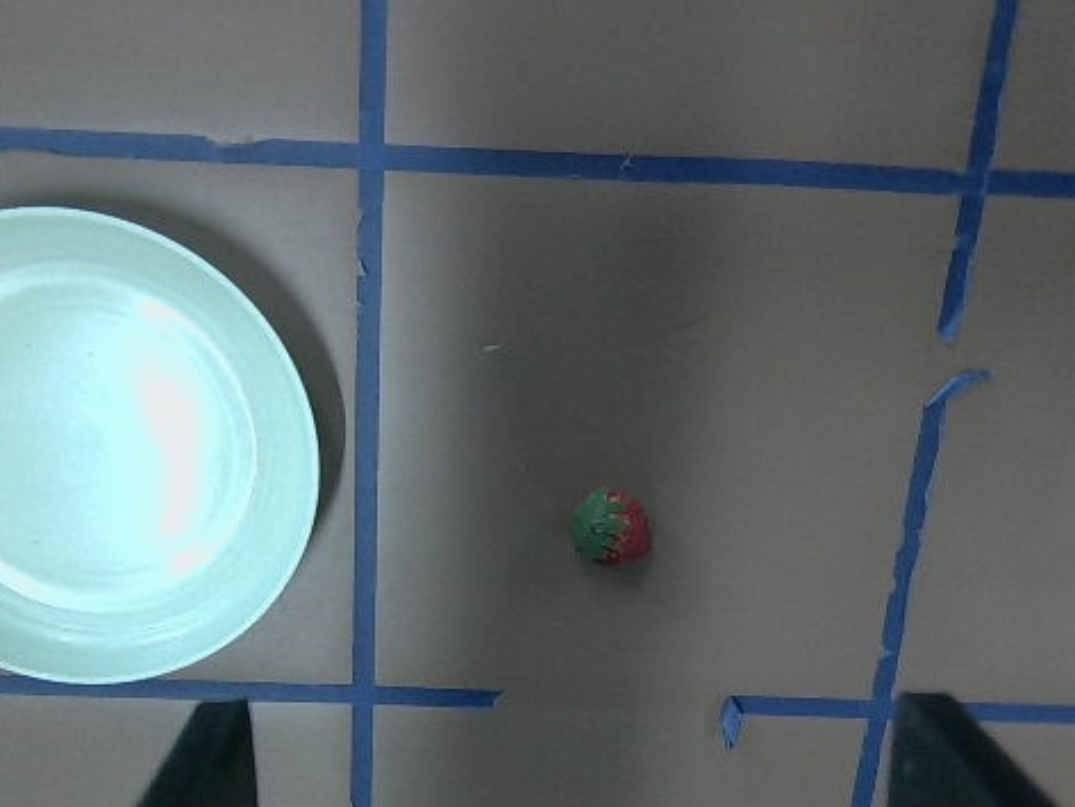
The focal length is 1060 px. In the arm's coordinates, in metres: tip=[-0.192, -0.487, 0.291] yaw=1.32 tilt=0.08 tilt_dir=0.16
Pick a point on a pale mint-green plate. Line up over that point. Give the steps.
Pale mint-green plate: at (69, 448)
Going straight down, the gripper lands at: (512, 363)
Gap right in the picture ~ -0.184 m
Gap up in the picture ~ -0.032 m
Picture right, in the arm's axes = (cos(yaw), sin(yaw)) = (cos(1.32), sin(1.32)) = (0.248, 0.969)
Picture up, in the arm's axes = (-sin(yaw), cos(yaw)) = (-0.969, 0.248)
Move = gap right * picture right + gap up * picture up = -0.184 * (0.248, 0.969) + (-0.032) * (-0.969, 0.248) = (-0.015, -0.186) m
Target = tip + move = (-0.192, -0.487) + (-0.015, -0.186) = (-0.207, -0.673) m
Distance to move = sqrt((-0.015)**2 + (-0.186)**2) = 0.187 m
Lined up before moving (within 0.02 m)? 0.187 >= 0.02, so no
